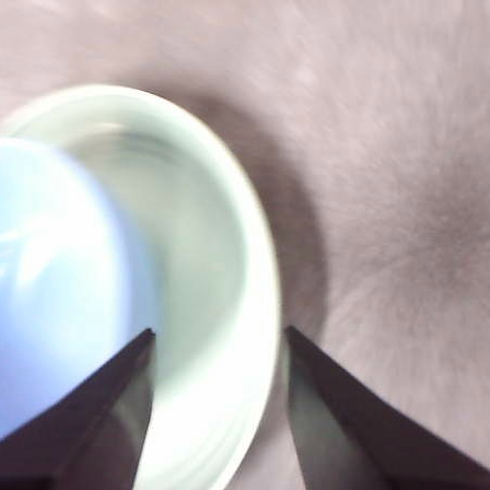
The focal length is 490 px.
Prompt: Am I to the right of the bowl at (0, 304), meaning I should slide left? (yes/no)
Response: yes

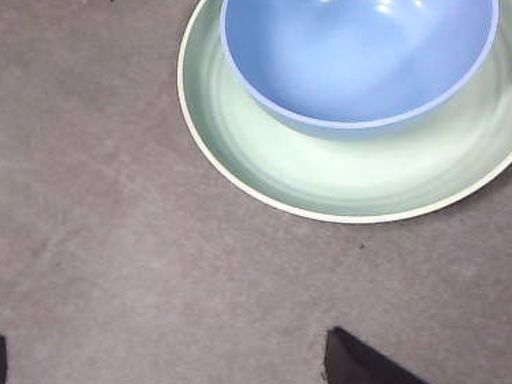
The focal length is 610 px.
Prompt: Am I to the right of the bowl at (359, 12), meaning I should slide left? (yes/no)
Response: no

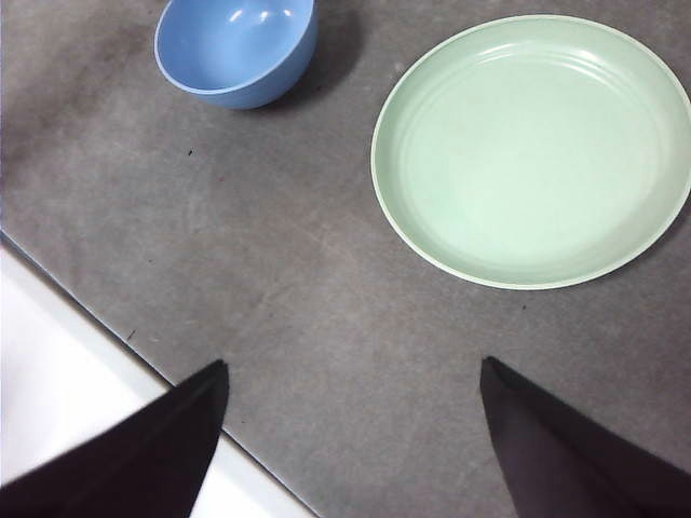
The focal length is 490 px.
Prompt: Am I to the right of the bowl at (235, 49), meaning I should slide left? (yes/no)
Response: yes

